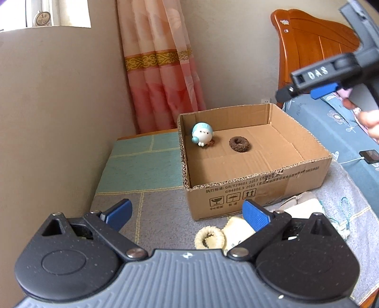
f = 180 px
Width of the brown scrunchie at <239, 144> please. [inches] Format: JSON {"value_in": 1.8}
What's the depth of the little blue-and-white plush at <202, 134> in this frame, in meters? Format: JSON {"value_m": 0.373}
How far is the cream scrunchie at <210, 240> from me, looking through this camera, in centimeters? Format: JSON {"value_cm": 23.3}
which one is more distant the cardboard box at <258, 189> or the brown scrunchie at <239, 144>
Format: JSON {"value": "brown scrunchie"}
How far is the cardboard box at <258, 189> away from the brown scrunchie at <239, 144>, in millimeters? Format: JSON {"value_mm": 170}
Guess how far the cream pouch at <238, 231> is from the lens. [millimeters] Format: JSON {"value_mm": 220}
